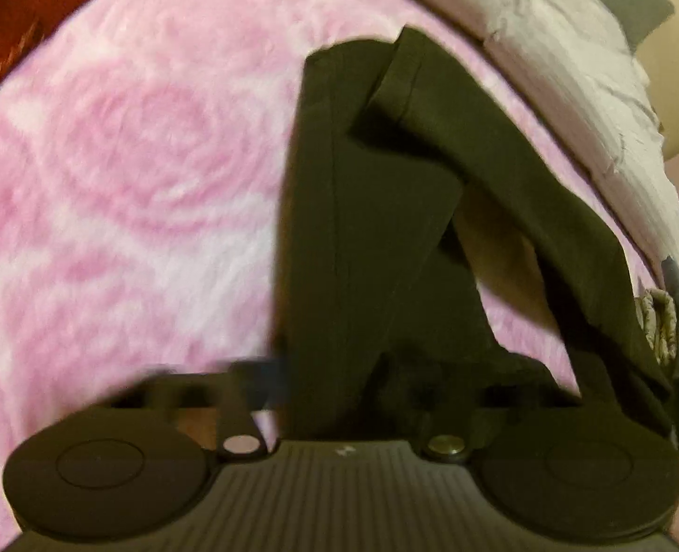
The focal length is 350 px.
the pink rose-patterned blanket at column 131, row 158 camera range - 0.13 metres
the surface at column 634, row 211 distance from viewpoint - 0.46 metres
the surface at column 149, row 321 depth value - 0.12 metres
depth to the surface at column 112, row 386 - 0.10 metres
farther from camera (the surface at column 89, row 103 vs the surface at column 158, row 47) - The surface at column 158, row 47
real distance the pink rose-patterned blanket at column 131, row 158 to the surface at column 72, row 350 - 0.08 metres
lens-to-surface at column 49, row 299 distance - 0.10 metres
